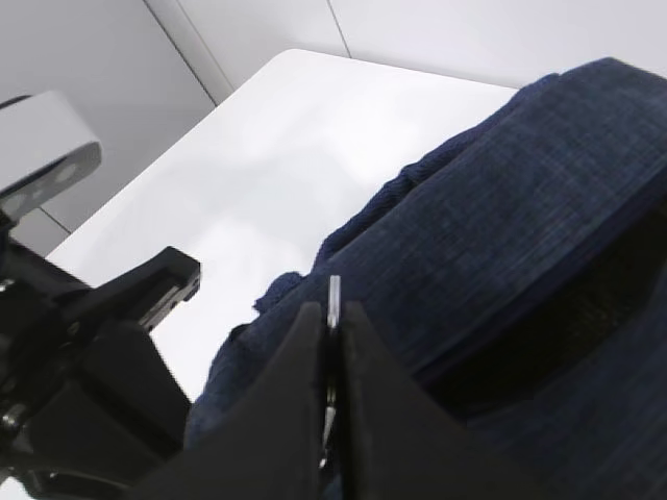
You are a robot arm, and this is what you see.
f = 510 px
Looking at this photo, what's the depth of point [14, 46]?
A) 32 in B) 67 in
A) 32 in

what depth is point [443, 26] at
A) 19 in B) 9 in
A) 19 in

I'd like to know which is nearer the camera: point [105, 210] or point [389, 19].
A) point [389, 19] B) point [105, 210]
A) point [389, 19]

